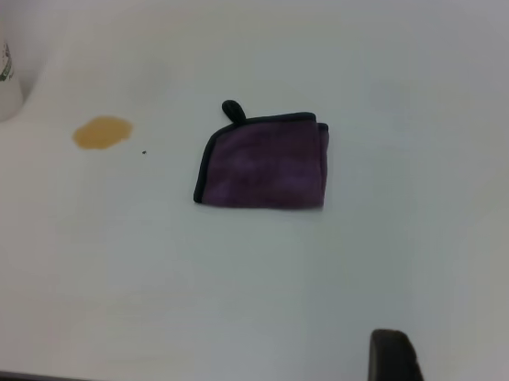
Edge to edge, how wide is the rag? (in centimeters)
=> Just about 12.9 cm.
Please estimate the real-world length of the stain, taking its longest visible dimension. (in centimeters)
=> About 6.2 cm, I think.
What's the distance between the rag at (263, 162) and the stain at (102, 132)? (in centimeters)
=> approx 18.3 cm
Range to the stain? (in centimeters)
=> It's 61.0 cm away.
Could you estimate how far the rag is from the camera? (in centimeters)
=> 57.5 cm from the camera.
